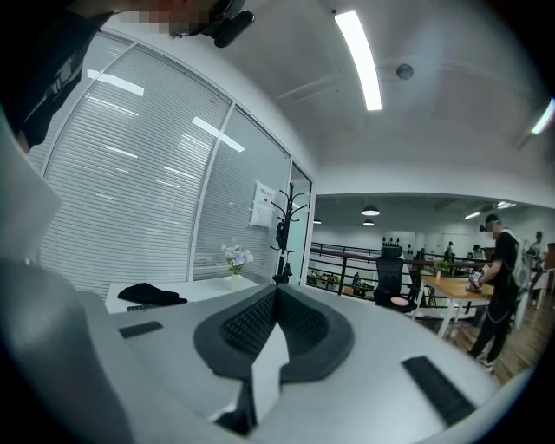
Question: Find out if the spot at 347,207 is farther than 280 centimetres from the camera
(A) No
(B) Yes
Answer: B

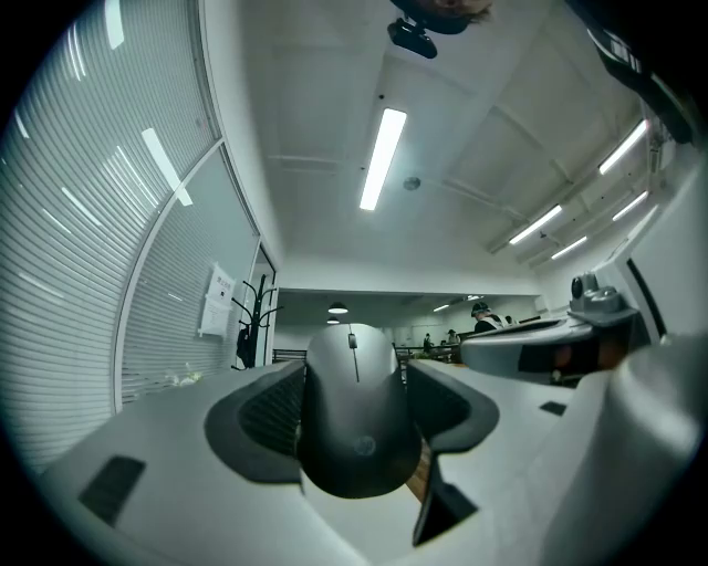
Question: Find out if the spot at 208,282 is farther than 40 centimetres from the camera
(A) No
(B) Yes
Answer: B

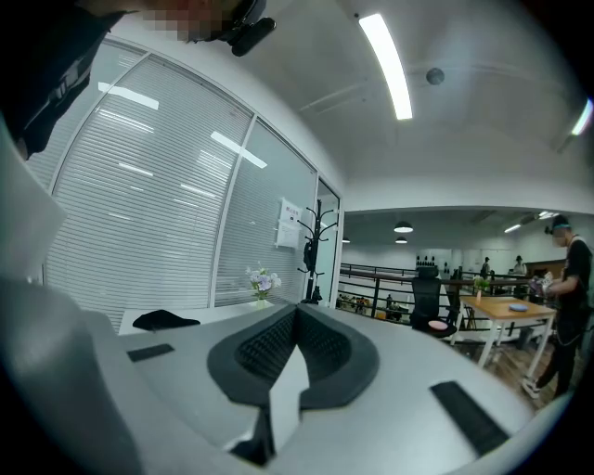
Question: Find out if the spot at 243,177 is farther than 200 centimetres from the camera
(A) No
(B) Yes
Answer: A

